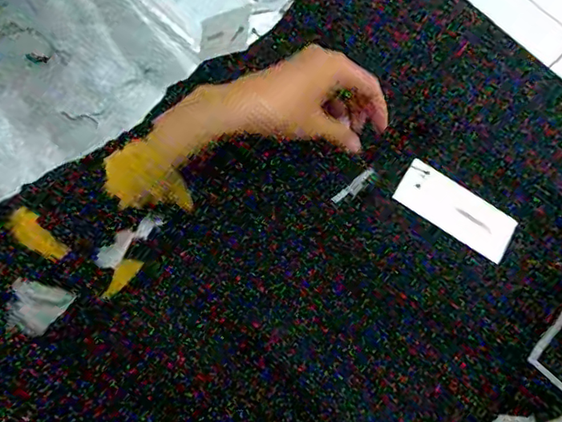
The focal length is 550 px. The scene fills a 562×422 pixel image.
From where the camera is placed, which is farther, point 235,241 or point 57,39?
point 57,39

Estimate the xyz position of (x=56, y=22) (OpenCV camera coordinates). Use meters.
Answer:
(-0.317, -0.266, 0.768)

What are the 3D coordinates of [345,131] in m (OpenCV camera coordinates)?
(0.049, -0.060, 0.419)

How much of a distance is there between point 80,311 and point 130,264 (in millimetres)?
48

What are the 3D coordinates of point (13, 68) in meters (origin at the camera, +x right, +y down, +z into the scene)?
(-0.384, -0.204, 0.779)

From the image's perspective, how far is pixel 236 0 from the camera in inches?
33.99

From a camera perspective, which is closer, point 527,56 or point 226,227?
point 226,227

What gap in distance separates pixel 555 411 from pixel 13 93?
30.01 inches

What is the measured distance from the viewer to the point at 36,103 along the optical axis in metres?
0.779

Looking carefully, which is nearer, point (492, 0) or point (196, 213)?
point (196, 213)

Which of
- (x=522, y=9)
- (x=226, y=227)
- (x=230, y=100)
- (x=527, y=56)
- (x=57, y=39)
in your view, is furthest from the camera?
(x=522, y=9)

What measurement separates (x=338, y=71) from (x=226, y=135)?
0.314ft

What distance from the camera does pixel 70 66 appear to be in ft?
2.537

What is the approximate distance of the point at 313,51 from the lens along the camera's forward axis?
15.67 inches

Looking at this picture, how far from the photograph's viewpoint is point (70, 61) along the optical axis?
771mm

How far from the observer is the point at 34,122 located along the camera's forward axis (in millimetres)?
783

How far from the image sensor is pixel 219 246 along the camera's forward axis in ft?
1.404

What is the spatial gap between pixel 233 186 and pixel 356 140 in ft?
0.329

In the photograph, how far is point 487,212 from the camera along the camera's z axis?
0.417 meters

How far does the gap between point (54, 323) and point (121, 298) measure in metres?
0.049

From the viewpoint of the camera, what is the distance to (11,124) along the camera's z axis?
0.781 meters

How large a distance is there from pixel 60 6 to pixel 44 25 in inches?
1.40

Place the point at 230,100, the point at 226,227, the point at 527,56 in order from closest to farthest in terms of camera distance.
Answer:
1. the point at 230,100
2. the point at 226,227
3. the point at 527,56
